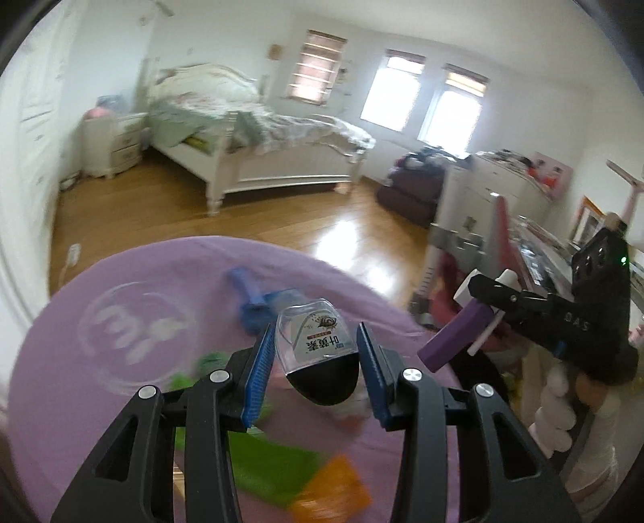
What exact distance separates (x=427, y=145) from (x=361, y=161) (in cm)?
117.2

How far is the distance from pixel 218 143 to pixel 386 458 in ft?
5.34

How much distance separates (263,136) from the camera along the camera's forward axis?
4.690ft

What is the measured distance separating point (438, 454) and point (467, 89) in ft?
12.99

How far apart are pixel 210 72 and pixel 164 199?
2233 millimetres

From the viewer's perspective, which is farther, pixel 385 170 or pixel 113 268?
pixel 385 170

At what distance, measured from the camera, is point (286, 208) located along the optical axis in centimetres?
197.8

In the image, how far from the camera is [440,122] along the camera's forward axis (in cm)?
273.5

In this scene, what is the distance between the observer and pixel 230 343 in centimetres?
25.3

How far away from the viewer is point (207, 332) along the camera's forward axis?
25.3 centimetres

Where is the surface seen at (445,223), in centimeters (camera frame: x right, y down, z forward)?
(45.9, -16.4, 79.2)

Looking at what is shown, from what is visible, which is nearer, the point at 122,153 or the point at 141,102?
the point at 122,153

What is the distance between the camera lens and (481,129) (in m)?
2.35

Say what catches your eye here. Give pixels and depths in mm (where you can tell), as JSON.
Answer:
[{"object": "white bed", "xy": [257, 148], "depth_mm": 1471}, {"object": "black cap", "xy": [326, 381], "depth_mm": 108}, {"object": "orange wrapper", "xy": [333, 495]}, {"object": "cluttered desk", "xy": [535, 241]}, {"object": "round purple table", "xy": [133, 290], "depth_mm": 251}]

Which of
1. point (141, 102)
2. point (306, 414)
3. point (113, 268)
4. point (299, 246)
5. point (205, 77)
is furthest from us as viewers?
point (205, 77)

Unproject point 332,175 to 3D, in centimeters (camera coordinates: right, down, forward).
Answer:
(16.6, -97.0, 245.6)

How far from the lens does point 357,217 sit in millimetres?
2319

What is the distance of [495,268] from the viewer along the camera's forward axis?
1.872 ft
